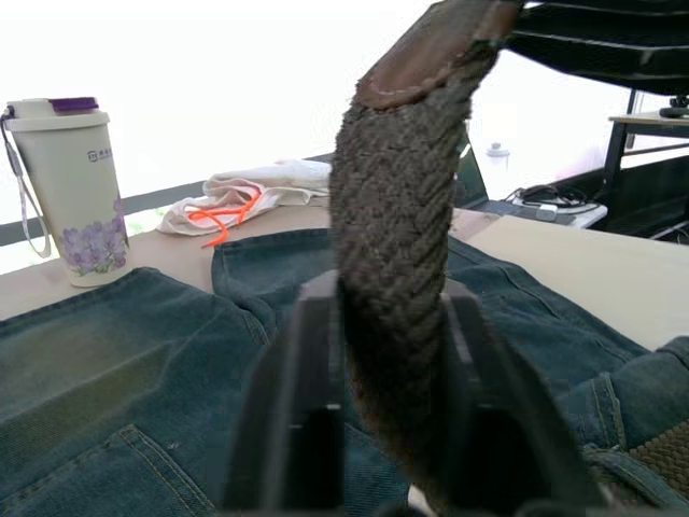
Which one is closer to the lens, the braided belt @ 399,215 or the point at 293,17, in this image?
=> the braided belt @ 399,215
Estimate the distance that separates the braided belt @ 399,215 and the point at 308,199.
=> 0.613m
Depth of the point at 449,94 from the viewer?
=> 0.073m
